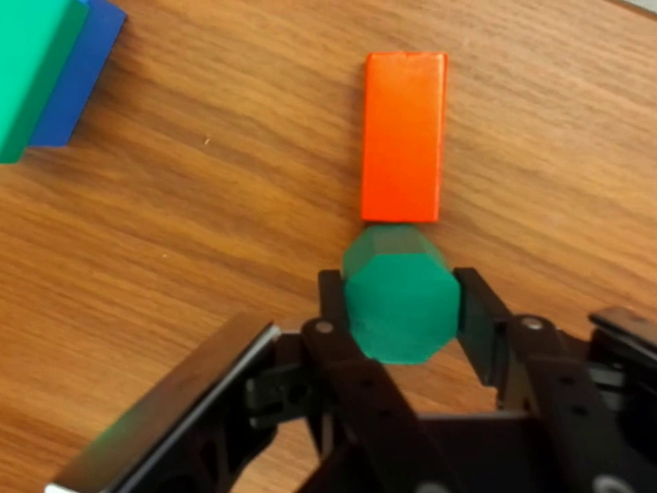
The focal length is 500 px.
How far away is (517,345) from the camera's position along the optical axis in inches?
4.67

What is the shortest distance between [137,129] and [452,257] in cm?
14.8

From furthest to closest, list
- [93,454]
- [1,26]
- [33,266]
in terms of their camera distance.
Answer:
1. [33,266]
2. [1,26]
3. [93,454]

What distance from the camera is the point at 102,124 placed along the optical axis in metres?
0.218

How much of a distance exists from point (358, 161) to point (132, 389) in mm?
151

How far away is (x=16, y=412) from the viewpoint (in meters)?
0.244

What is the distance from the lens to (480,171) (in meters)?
0.214

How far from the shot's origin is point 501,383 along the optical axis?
132mm

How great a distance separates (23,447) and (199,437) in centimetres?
21.5

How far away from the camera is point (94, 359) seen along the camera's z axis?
23.7cm

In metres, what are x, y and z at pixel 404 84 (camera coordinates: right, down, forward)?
(0.029, -0.063, 0.195)

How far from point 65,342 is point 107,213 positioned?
67mm

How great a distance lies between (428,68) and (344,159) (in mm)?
49

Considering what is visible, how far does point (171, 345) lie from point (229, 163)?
0.293 ft

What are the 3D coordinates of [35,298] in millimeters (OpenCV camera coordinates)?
(-137, 25, 233)

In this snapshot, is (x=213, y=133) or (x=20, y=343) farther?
(x=20, y=343)

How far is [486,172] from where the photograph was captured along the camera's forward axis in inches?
8.42

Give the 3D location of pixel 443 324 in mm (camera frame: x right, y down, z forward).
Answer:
(37, 25, 162)

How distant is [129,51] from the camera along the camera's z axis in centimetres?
21.2

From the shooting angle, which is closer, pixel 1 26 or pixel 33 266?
pixel 1 26

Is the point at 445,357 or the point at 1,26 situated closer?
the point at 1,26

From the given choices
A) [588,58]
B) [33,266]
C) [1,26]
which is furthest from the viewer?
[33,266]

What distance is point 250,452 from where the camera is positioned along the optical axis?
11.5 cm
